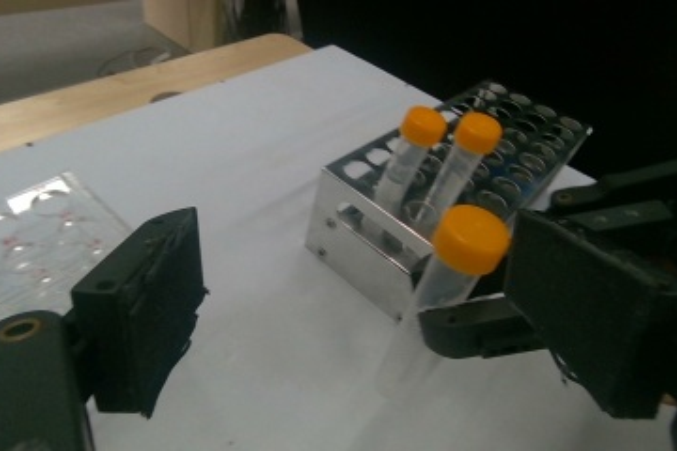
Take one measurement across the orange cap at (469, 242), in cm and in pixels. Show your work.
Physical span ≈ 2.2 cm
Edges: (455, 267), (488, 210)
Span in pixels = √((488 − 455)² + (267 − 210)²) = 66 px
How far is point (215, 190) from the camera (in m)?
0.329
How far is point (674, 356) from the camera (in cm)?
6.3
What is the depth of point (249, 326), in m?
0.251
